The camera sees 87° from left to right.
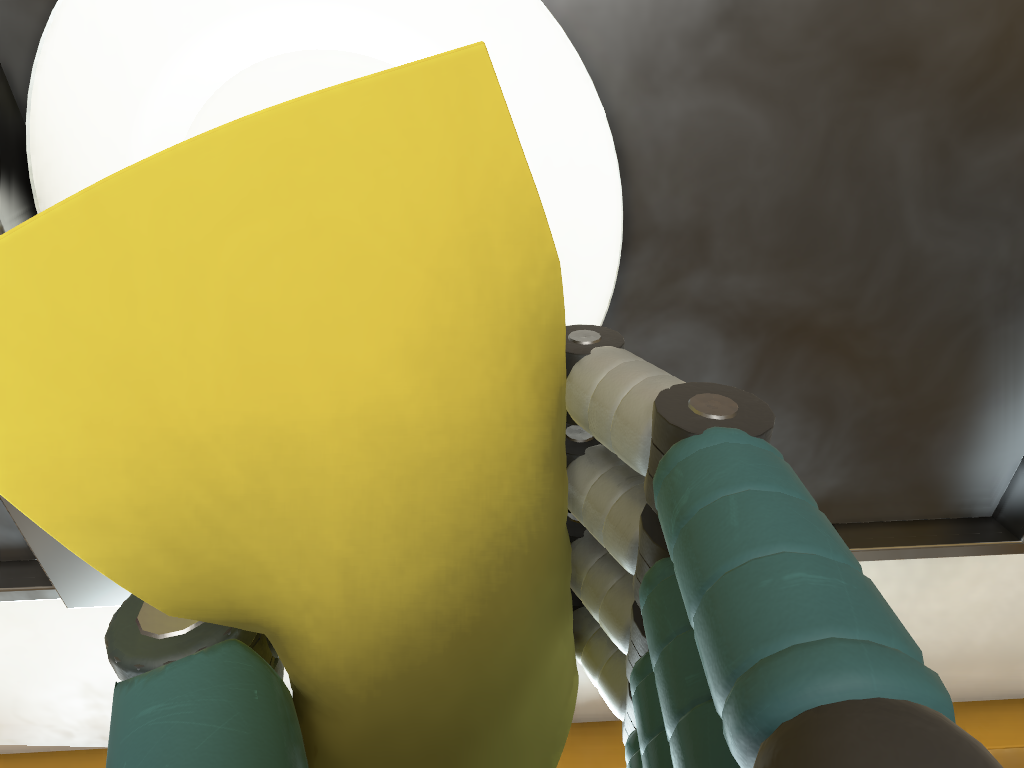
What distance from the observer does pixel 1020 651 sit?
0.46 meters

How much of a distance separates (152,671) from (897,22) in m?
0.33

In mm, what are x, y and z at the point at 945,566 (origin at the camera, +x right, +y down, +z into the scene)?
(330, 139, 407)

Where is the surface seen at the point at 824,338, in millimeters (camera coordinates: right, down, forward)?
(175, -25, 299)

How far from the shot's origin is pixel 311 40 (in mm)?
217

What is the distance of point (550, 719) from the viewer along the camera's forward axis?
0.357ft

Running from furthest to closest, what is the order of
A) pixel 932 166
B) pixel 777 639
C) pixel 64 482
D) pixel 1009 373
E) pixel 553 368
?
1. pixel 1009 373
2. pixel 932 166
3. pixel 553 368
4. pixel 64 482
5. pixel 777 639

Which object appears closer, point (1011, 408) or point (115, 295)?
point (115, 295)

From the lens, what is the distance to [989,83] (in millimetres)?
242

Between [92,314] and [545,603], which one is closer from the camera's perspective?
[92,314]

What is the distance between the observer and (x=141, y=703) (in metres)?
0.07

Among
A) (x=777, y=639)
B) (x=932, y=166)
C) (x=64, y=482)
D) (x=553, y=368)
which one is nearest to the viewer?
(x=777, y=639)

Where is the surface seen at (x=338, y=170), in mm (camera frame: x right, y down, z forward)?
(-23, -28, 69)

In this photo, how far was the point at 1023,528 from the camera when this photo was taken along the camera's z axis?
348 millimetres

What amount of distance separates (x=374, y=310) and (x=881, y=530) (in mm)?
408

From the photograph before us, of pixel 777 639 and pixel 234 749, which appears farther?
pixel 234 749

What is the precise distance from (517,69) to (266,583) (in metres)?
0.21

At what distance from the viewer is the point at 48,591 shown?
1.096 feet

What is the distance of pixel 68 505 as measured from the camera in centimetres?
6.9

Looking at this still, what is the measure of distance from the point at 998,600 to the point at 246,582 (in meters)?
0.57

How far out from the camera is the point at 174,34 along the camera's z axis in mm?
208

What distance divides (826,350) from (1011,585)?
0.30m

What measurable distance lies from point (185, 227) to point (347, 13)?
193 millimetres
